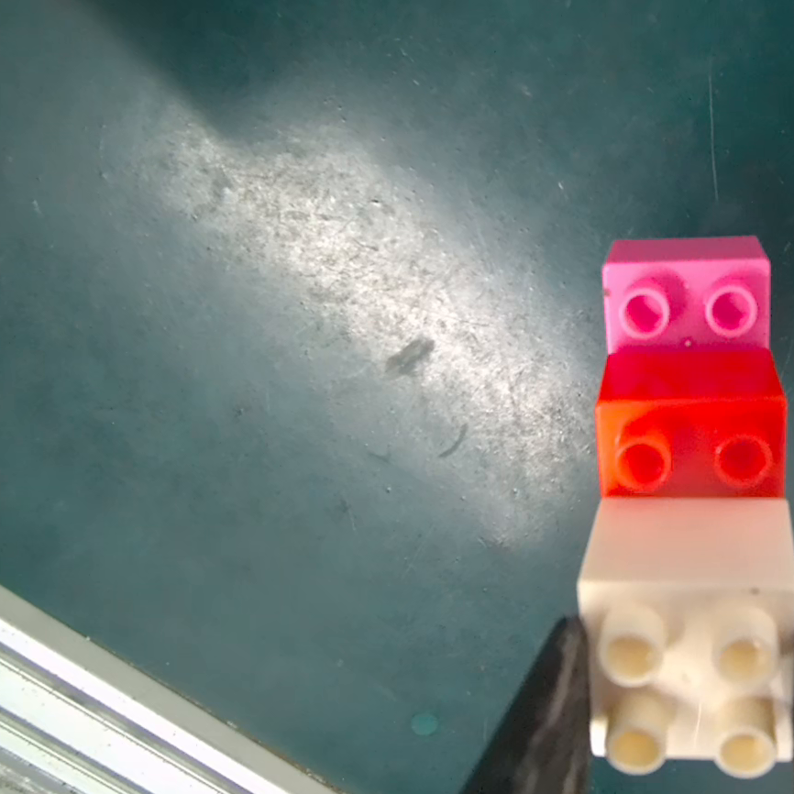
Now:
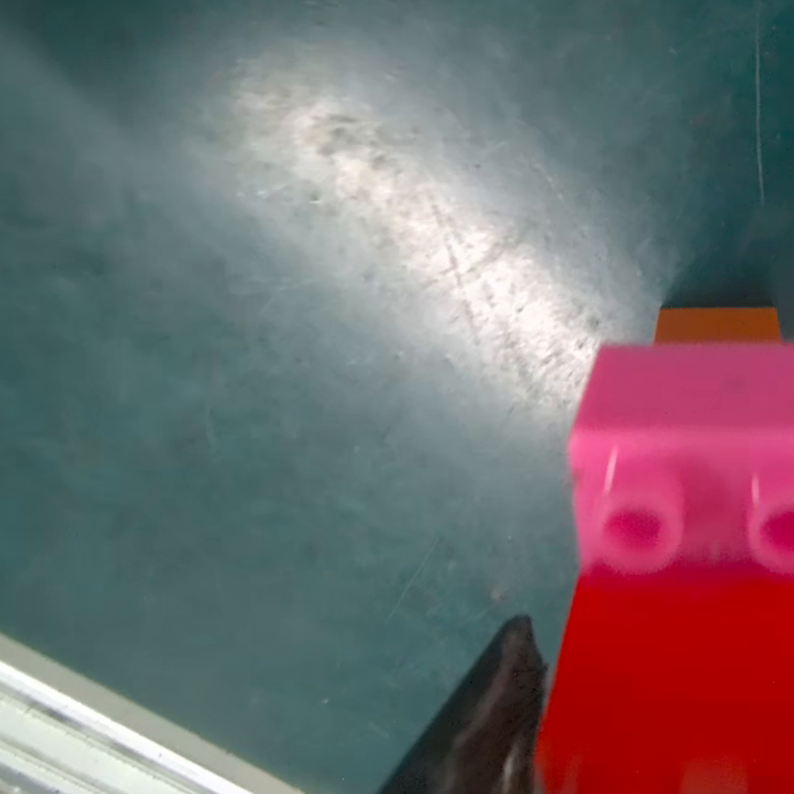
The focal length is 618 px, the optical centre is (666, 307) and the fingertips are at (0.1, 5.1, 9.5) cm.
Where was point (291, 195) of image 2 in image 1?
[357, 198]
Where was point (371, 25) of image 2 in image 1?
[432, 71]
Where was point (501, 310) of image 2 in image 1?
[516, 288]
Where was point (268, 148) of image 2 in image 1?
[344, 162]
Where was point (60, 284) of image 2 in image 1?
[158, 272]
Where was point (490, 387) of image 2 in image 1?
[503, 354]
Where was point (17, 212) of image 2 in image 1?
[134, 211]
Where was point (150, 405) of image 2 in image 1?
[217, 377]
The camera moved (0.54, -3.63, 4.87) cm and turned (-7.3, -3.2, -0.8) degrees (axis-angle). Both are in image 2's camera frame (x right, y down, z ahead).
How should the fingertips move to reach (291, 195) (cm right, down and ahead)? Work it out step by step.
Match in image 1: (357, 198)
Lens distortion: small
Corrected for the turn = (357, 198) rotated by (7.3, 3.2, 0.8) degrees = (392, 114)
Shift in x = 392 − 291 = 101 px
Pixels from centre = 392 − 666 = -274 px
Depth = (focal length × move right − pixels from centre × move ahead) ÷ shift = (618 × 0.54 − (-274) × 4.87) ÷ 101 = (333.72 − (-1334.38)) ÷ 101 = 1668.1 ÷ 101 = 16.5 cm
Right of the camera ≈ -10.1 cm
Down from the camera ≈ -2.8 cm
Offset = (right, down, depth) − fingertips = (-10.1, -2.8, 16.5) − (0.1, 5.1, 9.5) = (-10.2, -7.9, 7.0) cm
Is that point where the fingertips would close? no
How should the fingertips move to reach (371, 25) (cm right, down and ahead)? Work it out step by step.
Match in image 1: (432, 71)
Lens distortion: small
Corrected for the turn = (432, 71) rotated by (7.3, 3.2, 0.8) degrees = (462, -22)
Shift in x = 462 − 371 = 91 px
Pixels from centre = 462 − 666 = -204 px
Depth = (focal length × move right − pixels from centre × move ahead) ÷ shift = (618 × 0.54 − (-204) × 4.87) ÷ 91 = (333.72 − (-993.48)) ÷ 91 = 1327.2 ÷ 91 = 14.6 cm
Right of the camera ≈ -7.0 cm
Down from the camera ≈ -6.2 cm
Offset = (right, down, depth) − fingertips = (-7.0, -6.2, 14.6) − (0.1, 5.1, 9.5) = (-7.1, -11.3, 5.1) cm
Is that point where the fingertips would close? no
